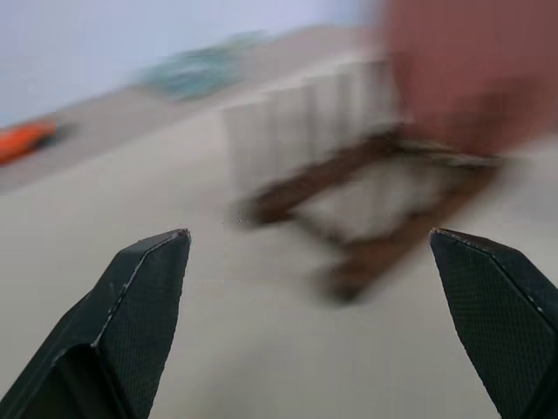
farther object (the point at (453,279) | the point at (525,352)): The point at (453,279)
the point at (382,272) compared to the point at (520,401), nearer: The point at (520,401)
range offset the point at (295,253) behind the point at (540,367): 19 centimeters
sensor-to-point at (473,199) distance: 27 centimeters
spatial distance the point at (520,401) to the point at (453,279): 3 centimeters
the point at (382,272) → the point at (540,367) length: 15 centimeters
